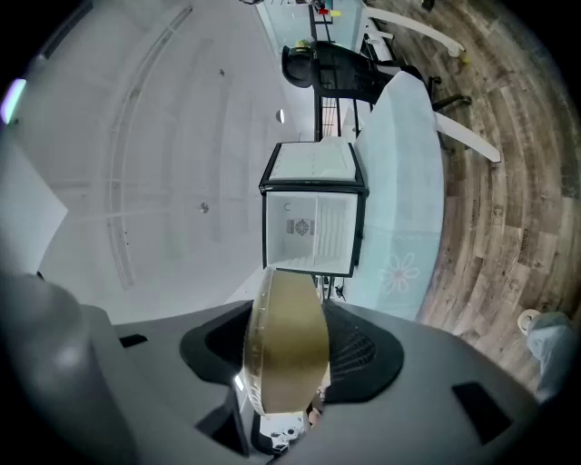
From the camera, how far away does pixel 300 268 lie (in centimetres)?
66.0

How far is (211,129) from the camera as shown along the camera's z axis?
232.6 centimetres

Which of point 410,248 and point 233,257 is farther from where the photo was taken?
point 233,257

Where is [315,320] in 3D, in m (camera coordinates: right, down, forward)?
(0.018, 0.065, 0.091)

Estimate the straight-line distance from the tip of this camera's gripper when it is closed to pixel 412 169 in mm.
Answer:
465

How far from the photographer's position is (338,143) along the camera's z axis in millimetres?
645

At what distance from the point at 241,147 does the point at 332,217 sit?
11.629ft

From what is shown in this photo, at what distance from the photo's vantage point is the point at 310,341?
0.08 m

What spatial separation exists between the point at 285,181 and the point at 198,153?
8.977ft

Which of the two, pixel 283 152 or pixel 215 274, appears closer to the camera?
pixel 283 152

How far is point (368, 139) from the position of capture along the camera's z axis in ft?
1.58

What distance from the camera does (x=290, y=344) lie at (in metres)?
0.07

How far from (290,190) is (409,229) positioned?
1.566 feet

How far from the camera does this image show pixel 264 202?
63.2cm

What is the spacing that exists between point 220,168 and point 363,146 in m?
3.09

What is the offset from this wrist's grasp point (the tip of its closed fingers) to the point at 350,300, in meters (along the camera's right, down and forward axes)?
(0.326, 0.313, 0.559)

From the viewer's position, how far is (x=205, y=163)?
92.12 inches

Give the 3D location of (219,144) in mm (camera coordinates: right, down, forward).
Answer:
(-1667, -2019, 2621)

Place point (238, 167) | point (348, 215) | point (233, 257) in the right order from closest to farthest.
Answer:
point (348, 215) < point (233, 257) < point (238, 167)

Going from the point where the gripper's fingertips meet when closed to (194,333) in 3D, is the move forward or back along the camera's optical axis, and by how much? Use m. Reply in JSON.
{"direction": "back", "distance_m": 0.056}

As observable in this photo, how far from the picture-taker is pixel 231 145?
9.527ft

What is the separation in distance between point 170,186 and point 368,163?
103.12 inches

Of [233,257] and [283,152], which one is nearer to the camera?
[283,152]

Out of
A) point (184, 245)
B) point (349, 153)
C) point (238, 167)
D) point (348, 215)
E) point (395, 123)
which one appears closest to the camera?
point (395, 123)

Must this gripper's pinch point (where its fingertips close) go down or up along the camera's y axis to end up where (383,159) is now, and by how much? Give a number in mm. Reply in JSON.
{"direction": "up", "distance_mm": 298}

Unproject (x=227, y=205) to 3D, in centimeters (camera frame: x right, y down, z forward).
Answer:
(-145.9, -61.0, 290.7)

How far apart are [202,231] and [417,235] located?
2.87 metres
